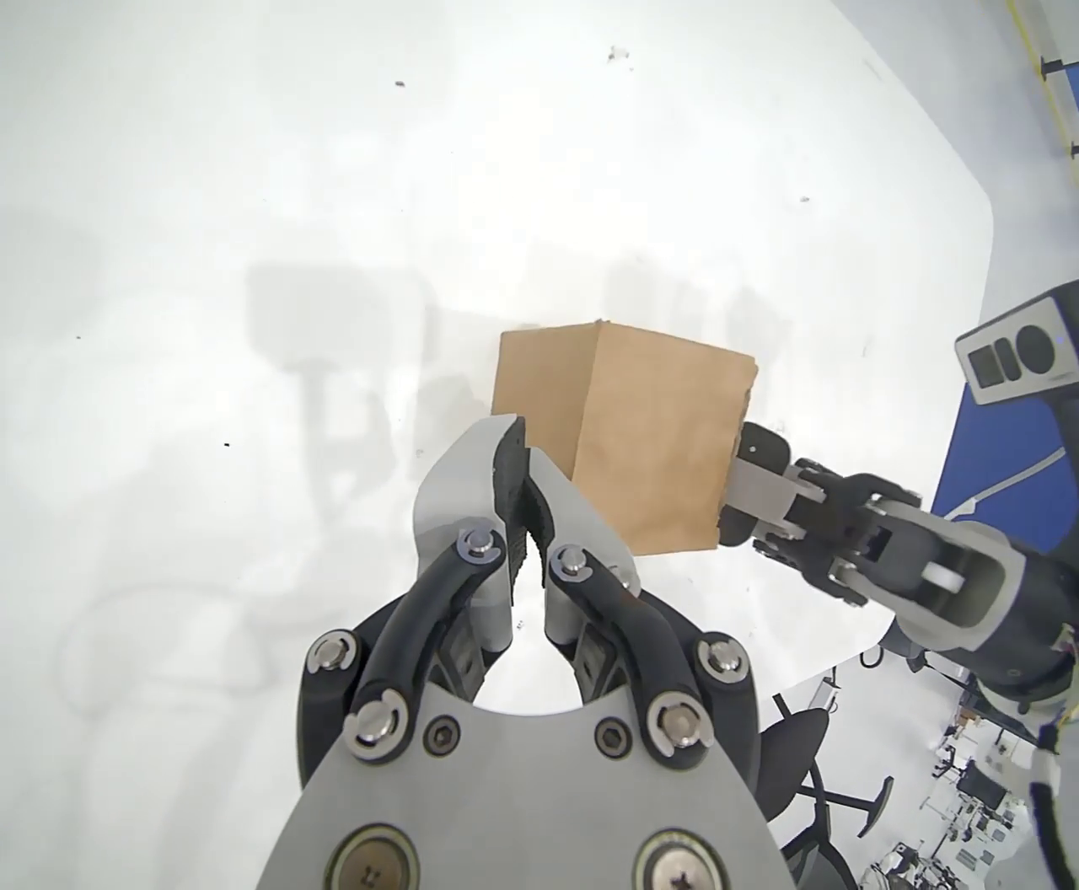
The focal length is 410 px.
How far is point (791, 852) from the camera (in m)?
1.148
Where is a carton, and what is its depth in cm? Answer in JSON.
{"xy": [649, 436], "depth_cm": 14.6}
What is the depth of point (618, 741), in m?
0.058
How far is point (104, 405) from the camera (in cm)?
12.9
